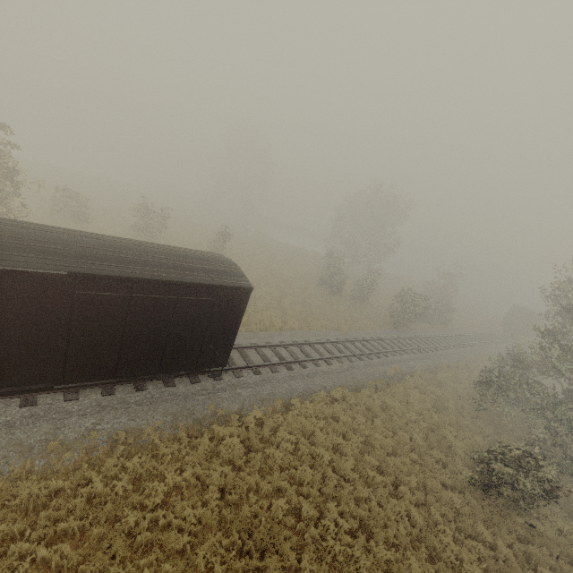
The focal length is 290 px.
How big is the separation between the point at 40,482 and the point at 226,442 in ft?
17.0

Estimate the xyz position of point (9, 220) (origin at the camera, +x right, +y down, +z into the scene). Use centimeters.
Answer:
(-804, -191, 831)

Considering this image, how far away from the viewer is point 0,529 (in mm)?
6238

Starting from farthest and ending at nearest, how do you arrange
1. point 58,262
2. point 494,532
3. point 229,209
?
point 229,209 → point 494,532 → point 58,262

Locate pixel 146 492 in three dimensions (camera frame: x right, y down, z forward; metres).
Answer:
(-3.94, 5.80, 8.05)

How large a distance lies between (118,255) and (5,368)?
12.9ft

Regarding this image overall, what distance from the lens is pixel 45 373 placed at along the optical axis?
7965mm

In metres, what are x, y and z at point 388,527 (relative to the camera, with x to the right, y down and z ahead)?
(3.44, 8.18, 9.71)

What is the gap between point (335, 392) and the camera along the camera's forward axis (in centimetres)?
1485

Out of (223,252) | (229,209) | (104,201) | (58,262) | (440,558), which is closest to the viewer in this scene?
(58,262)

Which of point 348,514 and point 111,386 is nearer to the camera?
point 348,514

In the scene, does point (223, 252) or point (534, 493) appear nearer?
point (534, 493)

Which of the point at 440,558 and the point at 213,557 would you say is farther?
the point at 440,558

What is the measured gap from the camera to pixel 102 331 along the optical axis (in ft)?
27.3

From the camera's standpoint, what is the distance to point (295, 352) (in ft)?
56.0

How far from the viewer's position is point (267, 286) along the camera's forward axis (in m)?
27.2

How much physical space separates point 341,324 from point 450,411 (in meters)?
9.56

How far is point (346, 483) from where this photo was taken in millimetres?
10898

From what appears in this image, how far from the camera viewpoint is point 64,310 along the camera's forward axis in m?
7.50

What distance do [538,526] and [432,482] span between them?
4.36 metres

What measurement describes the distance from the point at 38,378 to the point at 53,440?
1.87 meters
